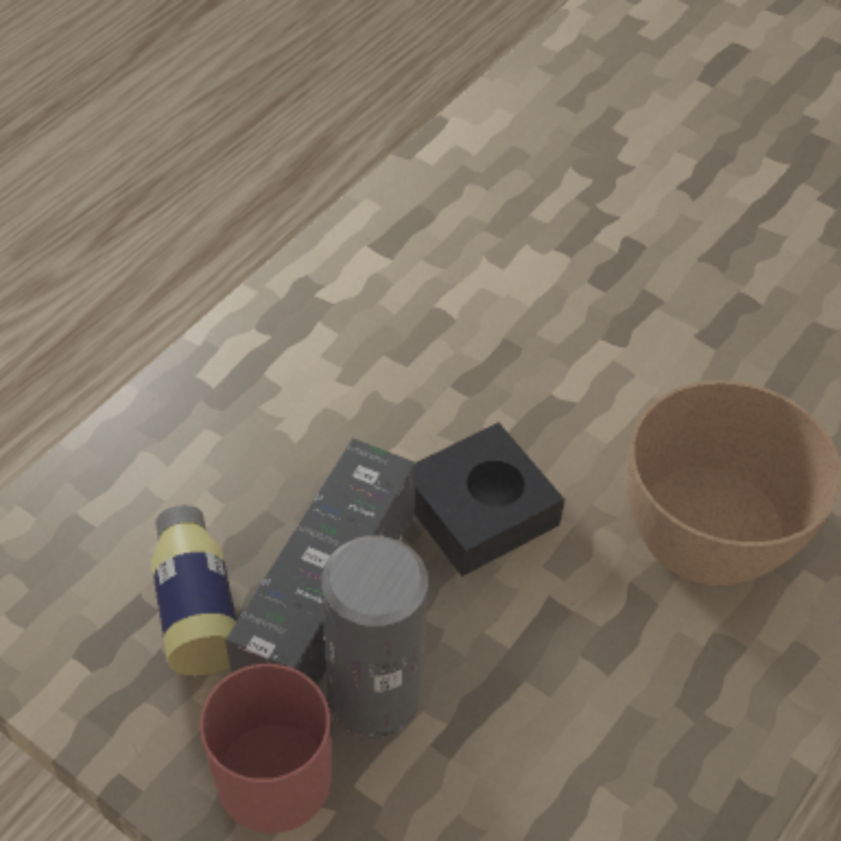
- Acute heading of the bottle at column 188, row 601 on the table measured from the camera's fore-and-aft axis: 17 deg
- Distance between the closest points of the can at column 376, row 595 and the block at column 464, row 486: 7.3 cm
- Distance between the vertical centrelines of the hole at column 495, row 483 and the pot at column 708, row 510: 13.6 cm
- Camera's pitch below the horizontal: 51 deg
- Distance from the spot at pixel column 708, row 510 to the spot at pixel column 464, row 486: 15.7 cm
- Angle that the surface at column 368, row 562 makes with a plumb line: 90 deg
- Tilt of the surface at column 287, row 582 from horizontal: 0 deg
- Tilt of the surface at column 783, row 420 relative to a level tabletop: 85 deg
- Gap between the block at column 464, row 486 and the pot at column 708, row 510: 3.8 cm
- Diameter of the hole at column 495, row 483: 3.6 cm
